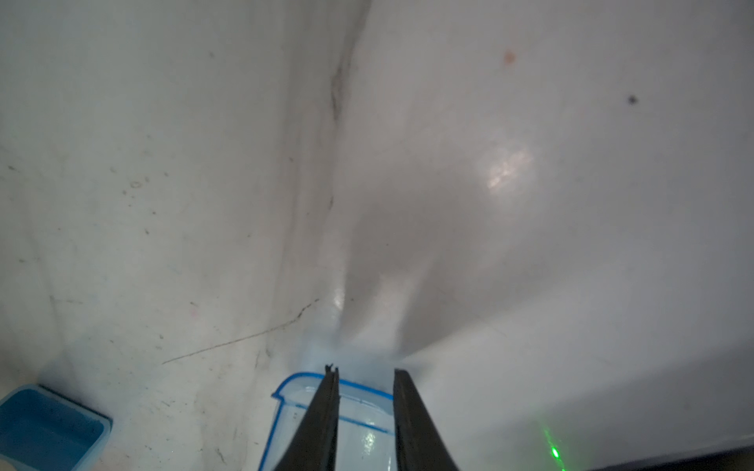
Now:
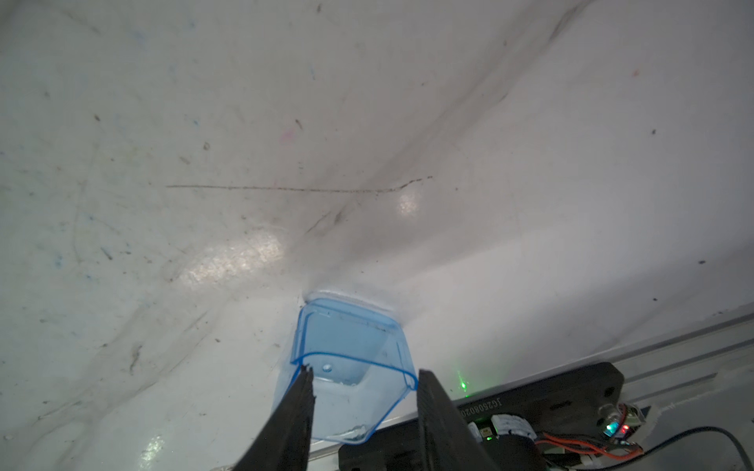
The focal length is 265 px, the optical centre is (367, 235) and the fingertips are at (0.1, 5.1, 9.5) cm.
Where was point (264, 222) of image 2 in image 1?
[224, 369]
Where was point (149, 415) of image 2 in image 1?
out of view
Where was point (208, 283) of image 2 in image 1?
[224, 411]
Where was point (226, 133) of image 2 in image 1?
[164, 326]
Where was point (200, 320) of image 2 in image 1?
[237, 432]
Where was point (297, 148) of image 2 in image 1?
[205, 318]
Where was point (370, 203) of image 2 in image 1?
[283, 336]
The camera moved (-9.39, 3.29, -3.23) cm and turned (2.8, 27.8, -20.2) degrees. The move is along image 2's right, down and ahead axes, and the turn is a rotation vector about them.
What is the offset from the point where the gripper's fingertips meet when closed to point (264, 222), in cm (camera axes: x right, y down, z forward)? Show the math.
Match in image 1: (224, 369)
Lens distortion: small
With the camera's turn undone = (224, 369) rotated by (-2.8, -27.8, 20.2) degrees = (-125, 351)
Shift in x = -125 − 264 = -389 px
Pixels from centre = -125 − 367 = -492 px
Depth = (focal length × move right − pixels from centre × move ahead) / shift = (265 × (-9.39) − (-492) × (-3.23)) / (-389) = (-2488.35 − 1589.16) / (-389) = -4077.51 / (-389) = 10.5 cm
Right of the camera = (x − centre x) × depth / focal length = (264 − 367) × 10.5 / 265 = -4.1 cm
Down from the camera = (y − centre y) × depth / focal length = (222 − 235) × 10.5 / 265 = -0.5 cm
From the fingertips = (right, down, depth) − fingertips = (-4.1, -0.5, 10.5) − (0.1, 5.1, 9.5) = (-4.2, -5.6, 1.0) cm
Between the fingers? no
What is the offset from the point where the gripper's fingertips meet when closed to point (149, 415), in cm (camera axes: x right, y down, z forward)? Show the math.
Match in image 1: out of view, so can't triangulate
Depth ≈ 14.1 cm
Right of the camera ≈ -11.7 cm
Down from the camera ≈ 9.0 cm
From the fingertips = (right, down, depth) − fingertips = (-11.7, 9.0, 14.1) − (0.1, 5.1, 9.5) = (-11.8, 3.9, 4.6) cm
Between the fingers? no
